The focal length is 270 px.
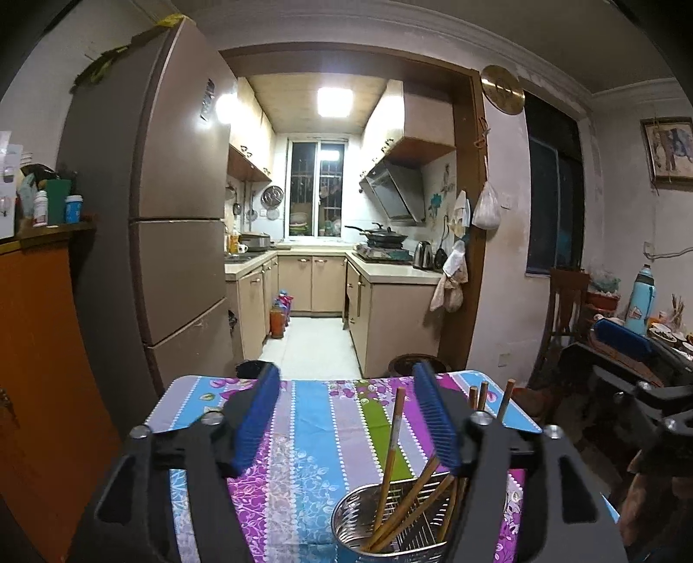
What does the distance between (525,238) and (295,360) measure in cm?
192.7

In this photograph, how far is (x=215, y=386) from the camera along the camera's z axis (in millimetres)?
514

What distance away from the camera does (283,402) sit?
49.4cm

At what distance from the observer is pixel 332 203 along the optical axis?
339.3cm

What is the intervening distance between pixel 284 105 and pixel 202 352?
8.005 ft

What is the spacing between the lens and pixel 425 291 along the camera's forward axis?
1612mm

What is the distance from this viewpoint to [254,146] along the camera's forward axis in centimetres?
206.5

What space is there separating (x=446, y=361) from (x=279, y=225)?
256.1cm

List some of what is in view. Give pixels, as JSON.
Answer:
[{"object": "metal utensil holder", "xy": [360, 516]}]

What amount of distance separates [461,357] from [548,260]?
3.159 feet

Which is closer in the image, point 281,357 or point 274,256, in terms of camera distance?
point 281,357

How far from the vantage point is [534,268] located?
1.42 meters

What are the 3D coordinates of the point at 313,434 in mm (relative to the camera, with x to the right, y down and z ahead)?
(-55, 241, 416)

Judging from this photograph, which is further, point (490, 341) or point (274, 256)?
point (274, 256)

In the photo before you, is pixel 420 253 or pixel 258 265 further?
pixel 258 265

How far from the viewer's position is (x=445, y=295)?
1468mm

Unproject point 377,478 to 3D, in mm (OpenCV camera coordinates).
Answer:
(47, 270, 323)

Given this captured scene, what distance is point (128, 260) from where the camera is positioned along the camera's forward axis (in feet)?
1.75
